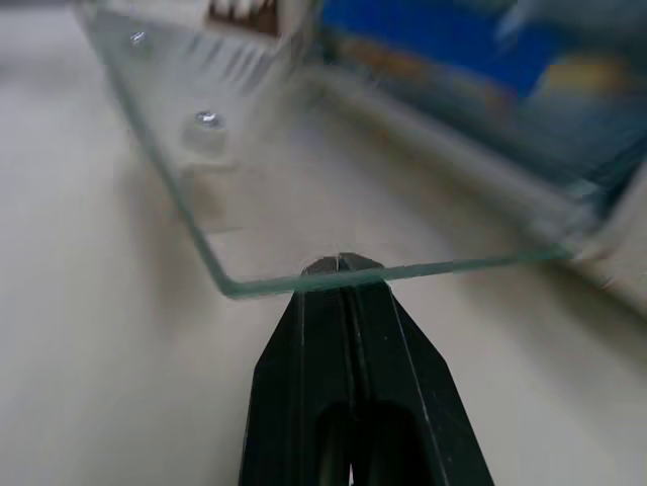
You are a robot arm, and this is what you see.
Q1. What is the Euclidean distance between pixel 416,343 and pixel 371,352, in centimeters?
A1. 0.9 cm

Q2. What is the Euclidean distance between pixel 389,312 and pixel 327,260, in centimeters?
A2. 1.8 cm

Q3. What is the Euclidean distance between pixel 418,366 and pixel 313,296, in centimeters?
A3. 2.2 cm

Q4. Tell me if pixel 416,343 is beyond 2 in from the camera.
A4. yep

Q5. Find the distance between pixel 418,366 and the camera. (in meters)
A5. 0.063 m

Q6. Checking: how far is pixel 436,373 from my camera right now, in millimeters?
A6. 63 mm

